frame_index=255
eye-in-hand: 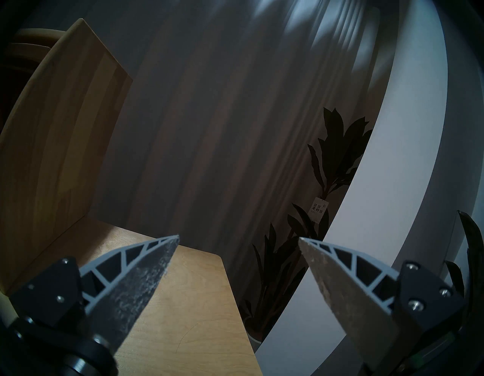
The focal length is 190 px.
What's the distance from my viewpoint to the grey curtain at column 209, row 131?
about 103.4 centimetres
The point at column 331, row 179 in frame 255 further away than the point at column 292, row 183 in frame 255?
no
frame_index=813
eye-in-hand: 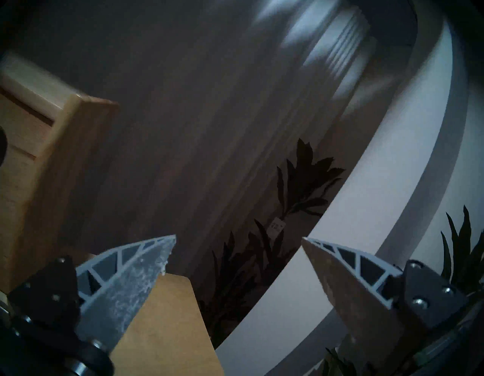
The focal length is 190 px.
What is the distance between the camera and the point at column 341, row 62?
about 128.1 centimetres
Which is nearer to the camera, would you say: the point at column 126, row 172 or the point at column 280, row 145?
the point at column 126, row 172
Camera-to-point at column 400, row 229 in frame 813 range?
about 50.2 centimetres
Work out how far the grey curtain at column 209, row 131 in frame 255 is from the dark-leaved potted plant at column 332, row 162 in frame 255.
about 69.6 centimetres
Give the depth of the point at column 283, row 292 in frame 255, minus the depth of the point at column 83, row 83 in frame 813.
33.1 centimetres
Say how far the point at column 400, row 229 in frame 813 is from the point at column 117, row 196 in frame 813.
about 123.5 centimetres
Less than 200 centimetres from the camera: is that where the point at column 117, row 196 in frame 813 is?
yes
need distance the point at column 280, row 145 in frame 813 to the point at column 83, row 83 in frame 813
about 118.3 centimetres
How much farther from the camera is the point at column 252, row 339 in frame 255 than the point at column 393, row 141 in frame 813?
38.3 centimetres
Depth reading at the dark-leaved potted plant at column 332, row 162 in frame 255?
about 95.1 centimetres
